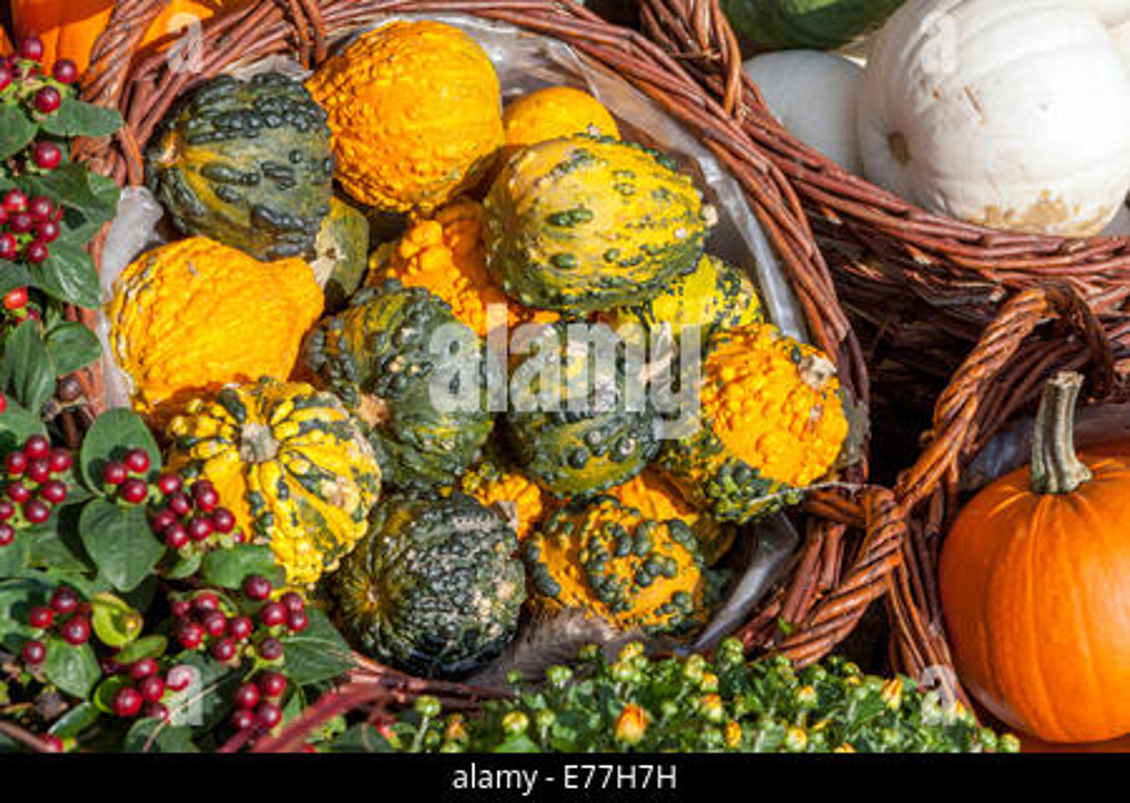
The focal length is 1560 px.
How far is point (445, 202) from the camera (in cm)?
79.2
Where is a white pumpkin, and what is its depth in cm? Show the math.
Pixel: (812, 99)
Endpoints: (772, 53), (860, 171)
Span in the image = √((860 − 772)² + (171 − 53)²) = 147 px
Real span ≈ 8.9 cm
Distance from the camera = focal length × real span ÷ span in the image = 1560 × 8.9 ÷ 147 = 94.4 cm
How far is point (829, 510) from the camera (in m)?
0.774
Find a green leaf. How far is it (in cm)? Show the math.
Pixel: (119, 543)
Endpoints: (91, 503), (144, 578)
Span in the image = √((144 − 91)² + (578 − 503)²) = 92 px
Real span ≈ 3.6 cm
Distance from the camera = focal length × real span ÷ span in the image = 1560 × 3.6 ÷ 92 = 61.0 cm
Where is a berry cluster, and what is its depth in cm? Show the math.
Pixel: (177, 508)
Endpoints: (106, 467), (239, 543)
Span in the image = √((239 − 106)² + (543 − 467)²) = 153 px
Real span ≈ 6.1 cm
Distance from the camera = focal length × real span ÷ span in the image = 1560 × 6.1 ÷ 153 = 62.2 cm
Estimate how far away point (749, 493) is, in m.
0.760
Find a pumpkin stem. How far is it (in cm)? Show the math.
Pixel: (1058, 437)
Endpoints: (1053, 493), (1060, 372)
Span in the image = √((1060 − 1053)² + (493 − 372)²) = 121 px
Real span ≈ 5.9 cm
Distance from the camera = focal length × real span ÷ span in the image = 1560 × 5.9 ÷ 121 = 76.1 cm
